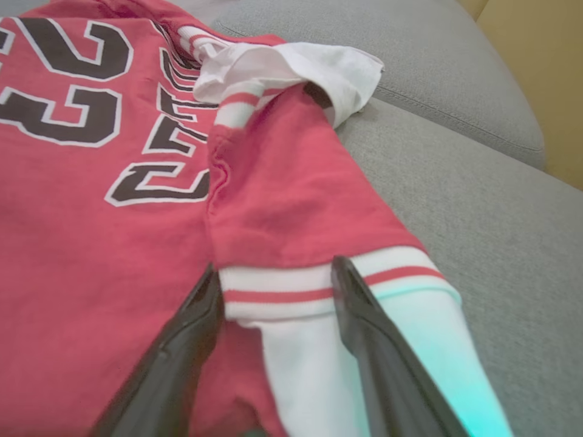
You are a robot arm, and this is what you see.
Question: What is the direct line distance between the spot at pixel x=569, y=240 and the spot at pixel x=474, y=317? I need it in m. Number only.
Answer: 0.129

Question: Looking at this photo, is the spot at pixel x=569, y=240 farther from the camera than the spot at pixel x=131, y=76? Write 1 for yes and 0 for no.
Answer: 1

Question: So how far away from us is the spot at pixel x=96, y=86 in this picture? I need it in m. Number only.
Answer: 0.146

Question: How far would I have to move to get from the spot at pixel x=96, y=86 to the spot at pixel x=56, y=416 in a straight line? I need it in m. Number only.
Answer: 0.145

